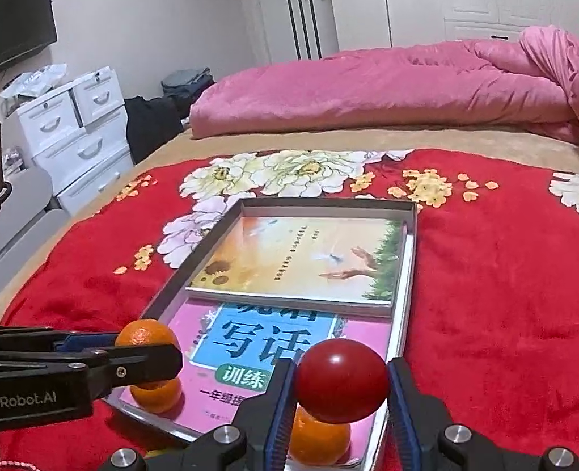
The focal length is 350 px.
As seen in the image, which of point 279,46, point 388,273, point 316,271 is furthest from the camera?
point 279,46

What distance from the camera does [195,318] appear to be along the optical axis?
0.321 m

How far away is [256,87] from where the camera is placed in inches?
32.96

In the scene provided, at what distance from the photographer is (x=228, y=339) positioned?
0.290 metres

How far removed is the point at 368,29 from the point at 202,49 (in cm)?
129.5

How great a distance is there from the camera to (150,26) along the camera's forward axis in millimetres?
1970

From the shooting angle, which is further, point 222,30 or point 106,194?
point 222,30

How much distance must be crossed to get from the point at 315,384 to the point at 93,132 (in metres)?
1.622

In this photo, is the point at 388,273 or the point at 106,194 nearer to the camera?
the point at 388,273

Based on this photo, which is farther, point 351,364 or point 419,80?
point 419,80

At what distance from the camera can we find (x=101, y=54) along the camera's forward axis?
1677 millimetres

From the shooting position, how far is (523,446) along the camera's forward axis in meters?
0.153

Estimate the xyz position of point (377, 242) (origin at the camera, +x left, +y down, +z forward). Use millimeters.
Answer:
(-90, 7, 352)

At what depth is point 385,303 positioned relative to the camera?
0.269 metres

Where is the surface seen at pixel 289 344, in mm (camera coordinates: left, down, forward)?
(1, 87, 273)

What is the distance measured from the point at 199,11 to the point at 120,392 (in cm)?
296.0

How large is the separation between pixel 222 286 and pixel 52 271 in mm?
334

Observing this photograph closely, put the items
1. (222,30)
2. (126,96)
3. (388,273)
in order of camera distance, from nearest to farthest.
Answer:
(388,273) → (126,96) → (222,30)

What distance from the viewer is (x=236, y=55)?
2895 mm

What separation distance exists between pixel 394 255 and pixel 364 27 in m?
2.505

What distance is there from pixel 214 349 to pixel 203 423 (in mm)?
72

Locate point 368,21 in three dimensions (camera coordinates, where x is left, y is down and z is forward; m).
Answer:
(-0.508, -1.610, 2.186)

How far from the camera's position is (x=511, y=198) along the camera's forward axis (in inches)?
13.97
